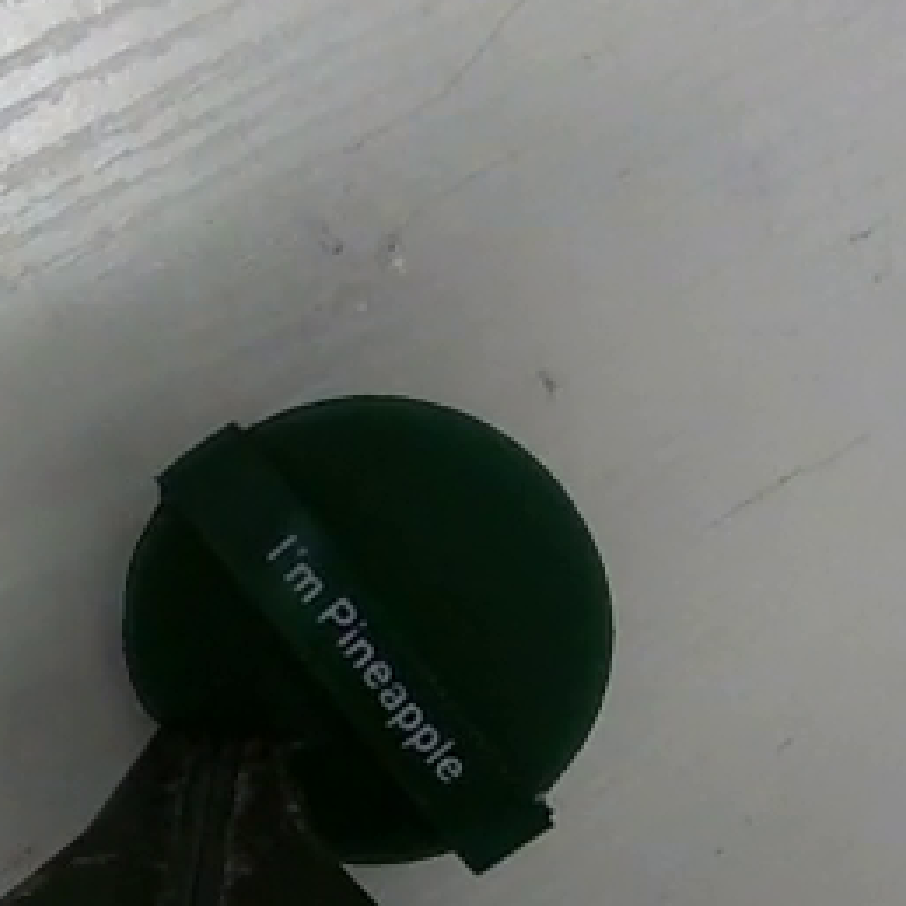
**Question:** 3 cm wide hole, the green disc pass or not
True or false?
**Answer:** False

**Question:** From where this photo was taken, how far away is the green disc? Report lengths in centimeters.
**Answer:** 13.6 cm

